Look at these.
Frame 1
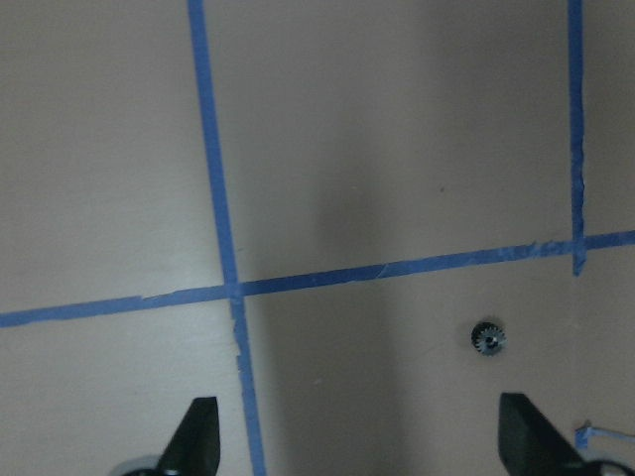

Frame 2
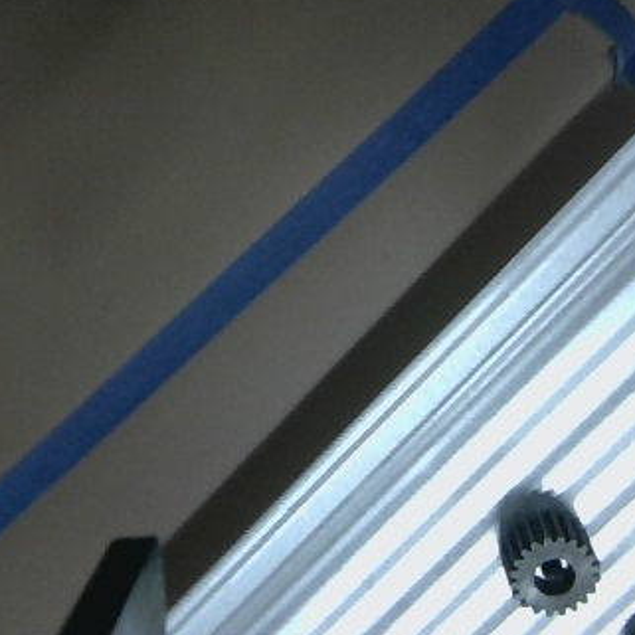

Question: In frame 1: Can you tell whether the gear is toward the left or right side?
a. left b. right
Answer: b

